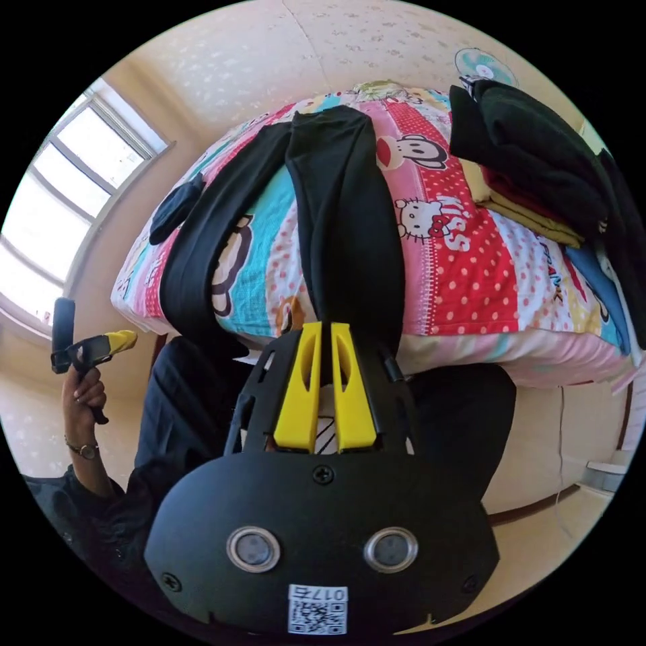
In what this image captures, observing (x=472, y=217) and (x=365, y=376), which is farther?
(x=472, y=217)

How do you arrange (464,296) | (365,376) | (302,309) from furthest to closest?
(302,309), (464,296), (365,376)

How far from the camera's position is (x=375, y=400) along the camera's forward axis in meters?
0.071

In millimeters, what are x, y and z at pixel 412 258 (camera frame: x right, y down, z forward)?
(88, -70, 164)

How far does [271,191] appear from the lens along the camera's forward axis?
276 mm

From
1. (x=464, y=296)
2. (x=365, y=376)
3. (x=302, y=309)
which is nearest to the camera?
(x=365, y=376)

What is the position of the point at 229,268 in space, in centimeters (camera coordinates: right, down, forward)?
(-13.4, -8.7, 24.3)

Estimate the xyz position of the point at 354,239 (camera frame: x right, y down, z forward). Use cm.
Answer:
(3.3, -9.3, 18.0)

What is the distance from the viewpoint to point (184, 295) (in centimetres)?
26.9

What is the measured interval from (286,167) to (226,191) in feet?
0.441

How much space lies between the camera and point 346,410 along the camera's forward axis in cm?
6.8

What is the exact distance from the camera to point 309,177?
0.792 ft

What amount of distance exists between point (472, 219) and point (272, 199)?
11.65 inches

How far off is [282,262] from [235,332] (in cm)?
12.4

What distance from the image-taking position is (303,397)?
0.237 feet

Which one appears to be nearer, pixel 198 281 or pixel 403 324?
pixel 403 324

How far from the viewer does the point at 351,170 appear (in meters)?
0.199

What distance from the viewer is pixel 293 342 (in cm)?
9.9

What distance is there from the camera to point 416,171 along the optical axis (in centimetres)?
20.5

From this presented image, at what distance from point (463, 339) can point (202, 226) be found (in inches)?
17.79

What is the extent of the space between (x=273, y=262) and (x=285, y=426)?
204 millimetres

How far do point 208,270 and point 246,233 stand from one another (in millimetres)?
82
